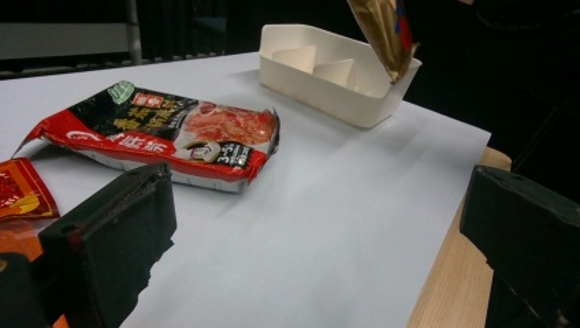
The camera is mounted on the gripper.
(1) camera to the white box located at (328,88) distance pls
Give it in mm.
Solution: Approximately 423mm.
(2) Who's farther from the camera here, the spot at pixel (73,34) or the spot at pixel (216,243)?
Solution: The more distant is the spot at pixel (73,34).
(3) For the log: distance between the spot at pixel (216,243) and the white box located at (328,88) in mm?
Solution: Looks like 286mm.
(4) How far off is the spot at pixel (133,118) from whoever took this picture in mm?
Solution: Maybe 316mm.
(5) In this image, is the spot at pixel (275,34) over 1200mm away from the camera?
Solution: No
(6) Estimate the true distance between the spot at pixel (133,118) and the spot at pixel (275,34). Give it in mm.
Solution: approx 285mm
